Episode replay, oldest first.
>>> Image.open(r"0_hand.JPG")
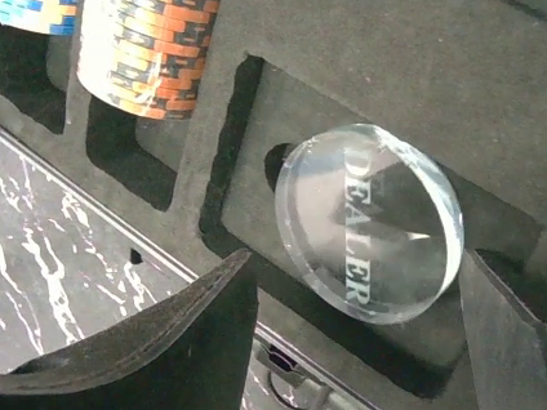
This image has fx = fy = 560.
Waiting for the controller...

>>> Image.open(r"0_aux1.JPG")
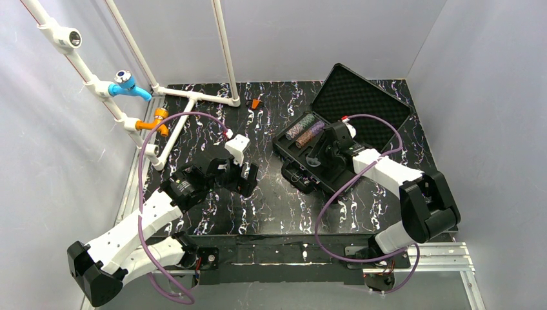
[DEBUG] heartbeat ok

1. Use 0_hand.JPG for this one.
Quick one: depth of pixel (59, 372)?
7.6 centimeters
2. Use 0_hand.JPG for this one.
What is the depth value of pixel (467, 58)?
11.8 centimeters
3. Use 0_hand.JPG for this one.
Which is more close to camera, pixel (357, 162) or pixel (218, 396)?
Pixel (218, 396)
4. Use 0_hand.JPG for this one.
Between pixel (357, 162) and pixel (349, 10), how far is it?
3.9 centimeters
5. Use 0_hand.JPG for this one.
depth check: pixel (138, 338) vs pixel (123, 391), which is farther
Pixel (138, 338)
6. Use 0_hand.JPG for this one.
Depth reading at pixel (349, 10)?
13.1 centimeters
